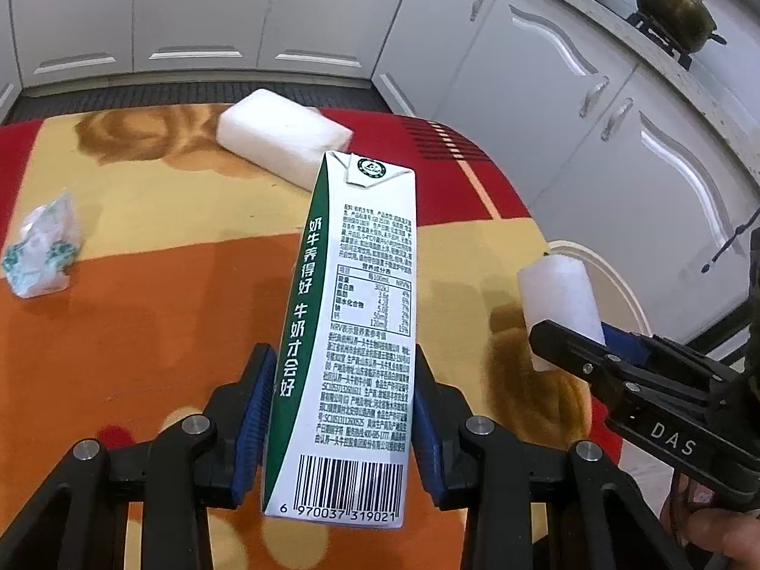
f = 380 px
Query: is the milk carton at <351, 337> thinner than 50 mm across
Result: Yes
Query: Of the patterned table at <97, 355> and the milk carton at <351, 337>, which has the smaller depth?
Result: The nearer one is the milk carton.
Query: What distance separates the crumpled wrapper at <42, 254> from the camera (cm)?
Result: Around 16.2 cm.
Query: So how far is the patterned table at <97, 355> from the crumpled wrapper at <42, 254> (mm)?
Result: Straight line: 65 mm.
